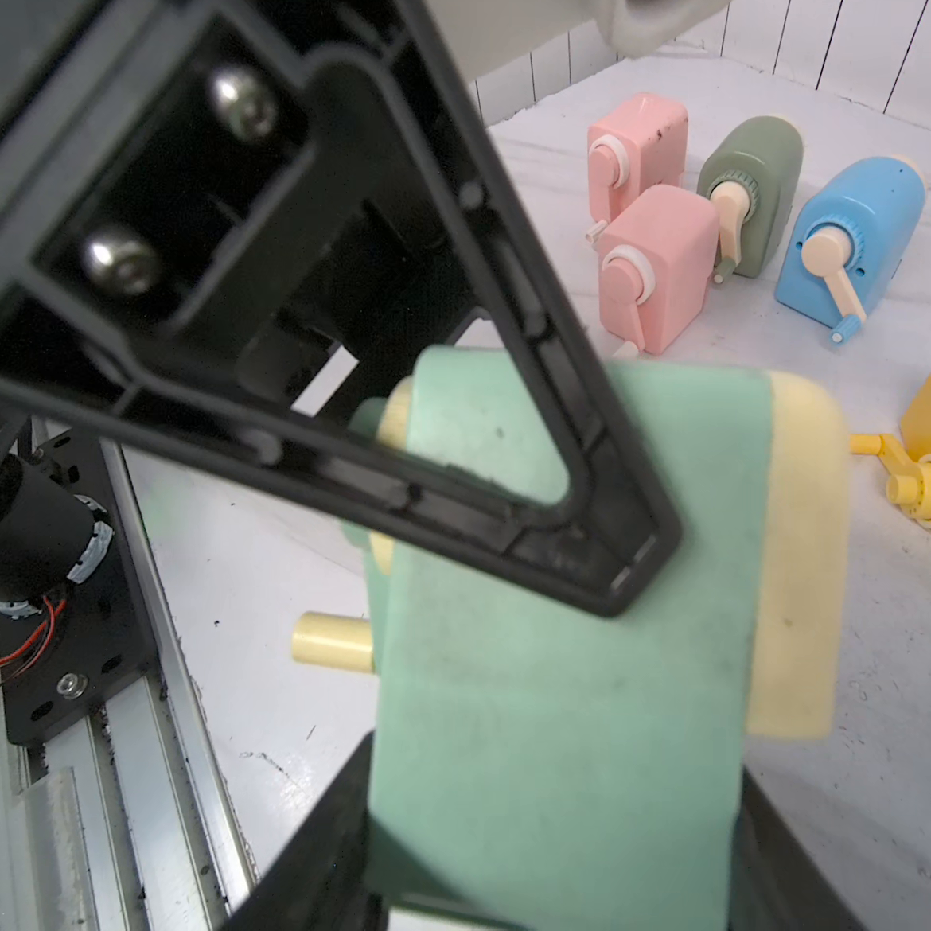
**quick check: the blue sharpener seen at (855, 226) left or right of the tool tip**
right

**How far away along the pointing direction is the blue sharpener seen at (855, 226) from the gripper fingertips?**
roughly 27.5cm

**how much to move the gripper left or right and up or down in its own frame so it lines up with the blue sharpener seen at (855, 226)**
right 18.3cm / up 5.9cm

